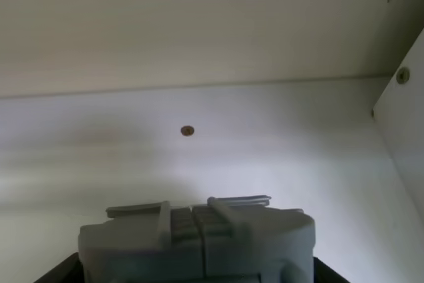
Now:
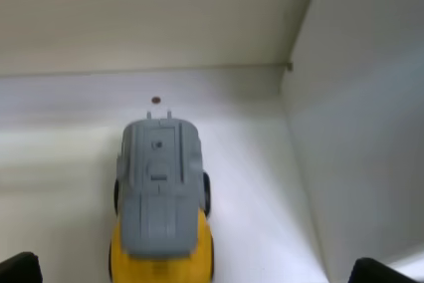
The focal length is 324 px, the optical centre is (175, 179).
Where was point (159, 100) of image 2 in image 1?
[192, 130]
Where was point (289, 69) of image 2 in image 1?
[399, 79]
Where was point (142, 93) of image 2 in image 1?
[167, 120]
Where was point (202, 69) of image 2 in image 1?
[255, 84]
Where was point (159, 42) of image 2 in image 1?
[194, 44]
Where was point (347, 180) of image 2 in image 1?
out of view
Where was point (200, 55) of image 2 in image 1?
[254, 63]
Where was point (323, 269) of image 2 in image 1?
out of view
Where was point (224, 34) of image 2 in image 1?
[294, 28]
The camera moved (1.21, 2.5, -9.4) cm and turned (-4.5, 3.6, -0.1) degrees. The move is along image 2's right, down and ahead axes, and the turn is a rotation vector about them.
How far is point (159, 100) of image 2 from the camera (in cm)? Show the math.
In image 1: (192, 130)
Lens distortion: small
Without the rotation = (192, 130) rotated by (4.5, -3.6, 0.1) degrees = (172, 104)
Parallax in x = 172 - 159 = 13 px
Pixels from centre = 172 - 175 = -3 px
Depth = (focal length × move right - pixels from centre × move ahead) / parallax = (324 × 1.21 - (-3) × (-9.4)) / 13 = (392.04 - 28.2) / 13 = 363.84 / 13 = 28.0 cm
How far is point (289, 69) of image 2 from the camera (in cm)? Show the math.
In image 1: (399, 79)
Lens distortion: small
Without the rotation = (399, 79) rotated by (4.5, -3.6, 0.1) degrees = (376, 55)
Parallax in x = 376 - 289 = 87 px
Pixels from centre = 376 - 175 = 201 px
Depth = (focal length × move right - pixels from centre × move ahead) / parallax = (324 × 1.21 - 201 × (-9.4)) / 87 = (392.04 - (-1889.4)) / 87 = 2281.44 / 87 = 26.2 cm
